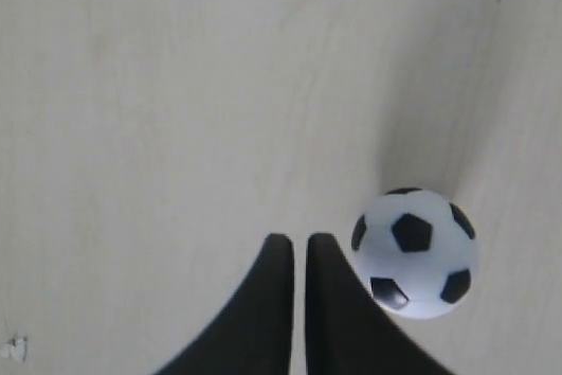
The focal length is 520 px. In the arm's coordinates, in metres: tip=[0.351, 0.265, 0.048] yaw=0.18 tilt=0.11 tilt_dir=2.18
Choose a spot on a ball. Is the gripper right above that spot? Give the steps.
Ball: at (415, 247)
Spot straight below the gripper: (307, 192)
Gap right in the image: about 0.029 m
Gap up in the image: about -0.001 m
Image right, in the arm's axes = (cos(yaw), sin(yaw)) = (cos(0.18), sin(0.18)) = (0.984, 0.179)
Image up, in the arm's axes = (-sin(yaw), cos(yaw)) = (-0.179, 0.984)
Move = gap right * image right + gap up * image up = 0.029 * (0.984, 0.179) + (-0.001) * (-0.179, 0.984) = (0.029, 0.004) m
Goal = tip + move = (0.351, 0.265) + (0.029, 0.004) = (0.380, 0.269) m
Distance to move = sqrt(0.029^2 + 0.004^2) = 0.029 m
Lined up (within 0.02 m)? 0.029 >= 0.02, so no
